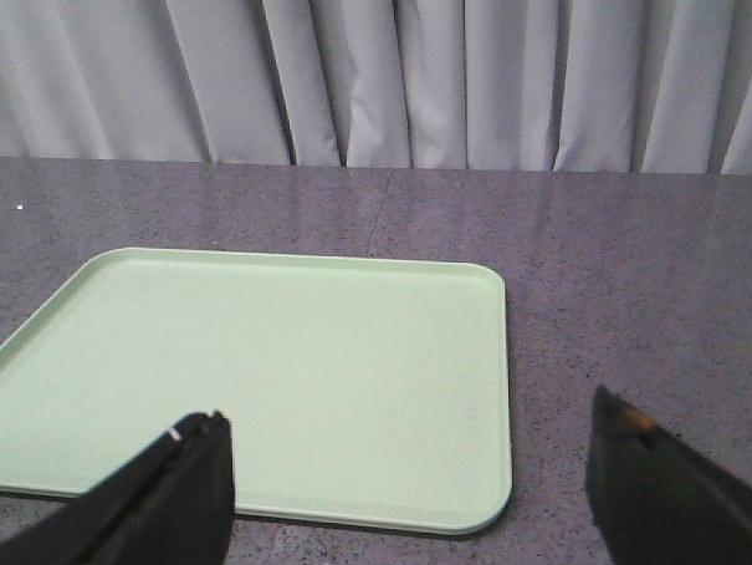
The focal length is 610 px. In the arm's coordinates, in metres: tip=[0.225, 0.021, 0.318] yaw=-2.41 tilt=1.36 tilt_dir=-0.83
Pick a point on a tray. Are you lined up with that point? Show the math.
Tray: at (357, 372)
Where the gripper would land, going straight down: below the picture
Gap right in the picture ~ -0.041 m
Gap up in the picture ~ 0.252 m
Picture right, in the arm's axes = (cos(yaw), sin(yaw)) = (cos(-2.41), sin(-2.41)) = (-0.744, -0.668)
Picture up, in the arm's axes = (-sin(yaw), cos(yaw)) = (0.668, -0.744)
Move = gap right * picture right + gap up * picture up = -0.041 * (-0.744, -0.668) + 0.252 * (0.668, -0.744) = (0.199, -0.160) m
Target = tip + move = (0.225, 0.021) + (0.199, -0.160) = (0.424, -0.139) m
Length of the move = sqrt(0.199**2 + (-0.160)**2) = 0.255 m
Lined up (within 0.02 m)? 0.255 >= 0.02, so no
